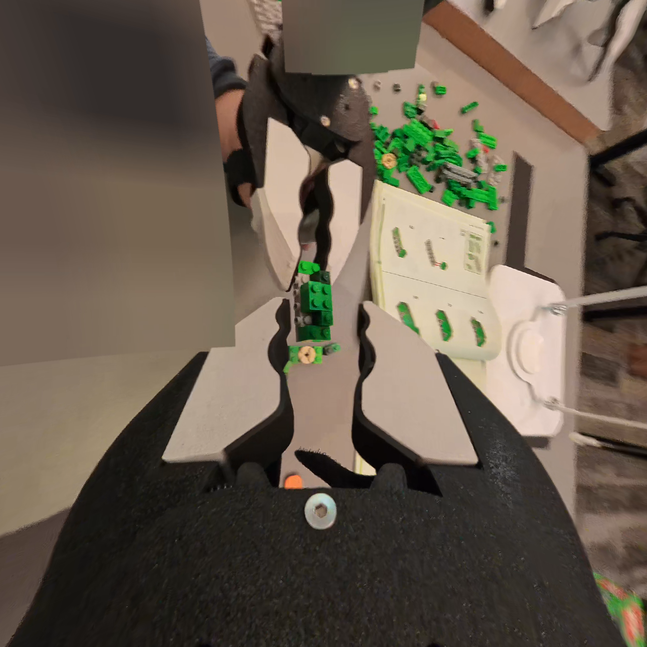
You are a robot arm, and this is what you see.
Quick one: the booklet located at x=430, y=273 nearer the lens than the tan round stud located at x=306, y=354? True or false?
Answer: false
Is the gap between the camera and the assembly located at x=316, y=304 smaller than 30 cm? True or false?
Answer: true
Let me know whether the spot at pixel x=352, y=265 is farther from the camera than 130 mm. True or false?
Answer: true
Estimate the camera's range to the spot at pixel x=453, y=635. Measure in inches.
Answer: approx. 1.5 in
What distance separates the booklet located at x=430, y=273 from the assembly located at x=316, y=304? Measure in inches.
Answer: approx. 8.9 in
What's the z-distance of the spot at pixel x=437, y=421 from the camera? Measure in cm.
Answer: approx. 7.0 cm
